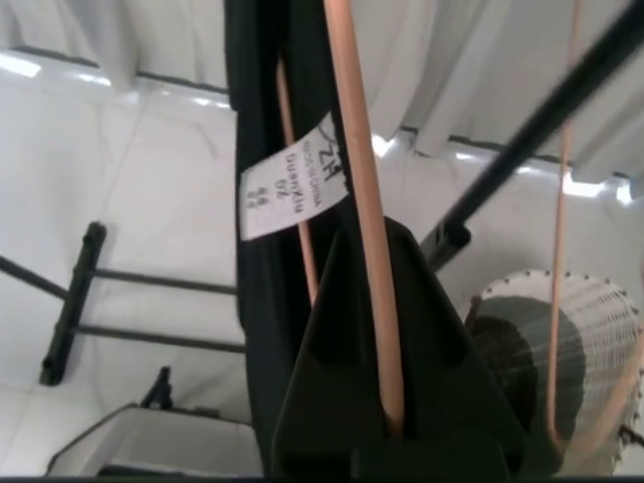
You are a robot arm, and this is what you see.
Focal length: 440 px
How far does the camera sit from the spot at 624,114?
approximately 1.075 m

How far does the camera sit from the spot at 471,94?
approximately 1.015 m

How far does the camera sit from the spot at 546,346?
approximately 0.937 m

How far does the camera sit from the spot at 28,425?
approximately 0.987 m

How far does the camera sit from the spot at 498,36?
approximately 0.862 m

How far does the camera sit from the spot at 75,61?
approximately 1.288 m

